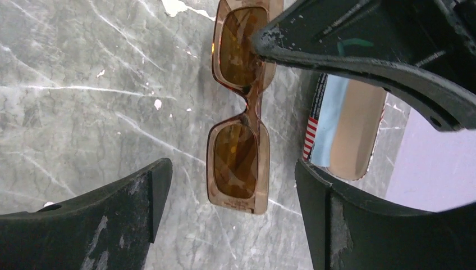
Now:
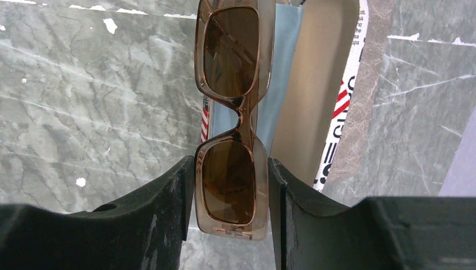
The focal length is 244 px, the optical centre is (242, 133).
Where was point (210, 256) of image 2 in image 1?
[273, 228]
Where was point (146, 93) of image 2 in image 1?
[278, 99]
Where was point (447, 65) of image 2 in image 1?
[390, 118]
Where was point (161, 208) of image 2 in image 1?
on the gripper
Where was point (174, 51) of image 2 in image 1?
[295, 79]
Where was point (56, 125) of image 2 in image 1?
[237, 107]
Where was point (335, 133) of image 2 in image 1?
moved
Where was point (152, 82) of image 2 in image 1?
[282, 94]
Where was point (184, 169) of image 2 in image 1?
on the gripper
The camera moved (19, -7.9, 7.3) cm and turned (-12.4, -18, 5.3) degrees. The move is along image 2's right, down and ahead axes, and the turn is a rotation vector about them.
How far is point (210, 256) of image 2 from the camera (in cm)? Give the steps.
Match in image 1: (273, 228)
Lens distortion: small
With the camera's turn undone = (273, 228) rotated by (12.4, 18, -5.3) degrees = (360, 170)
Disparity in x = 360 − 210 = 150 px
Pixels from centre = 360 − 242 = 118 px
Depth = (focal length × move right − pixels from centre × move ahead) / disparity = (244 × 19 − 118 × 7.3) / 150 = (4636 − 861.4) / 150 = 3774.6 / 150 = 25.2 cm
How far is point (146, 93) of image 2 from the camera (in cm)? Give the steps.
Match in image 1: (278, 99)
Lens distortion: small
With the camera's turn undone = (278, 99) rotated by (12.4, 18, -5.3) degrees = (362, 28)
Disparity in x = 362 − 146 = 216 px
Pixels from centre = 362 − 242 = 120 px
Depth = (focal length × move right − pixels from centre × move ahead) / disparity = (244 × 19 − 120 × 7.3) / 216 = (4636 − 876) / 216 = 3760 / 216 = 17.4 cm
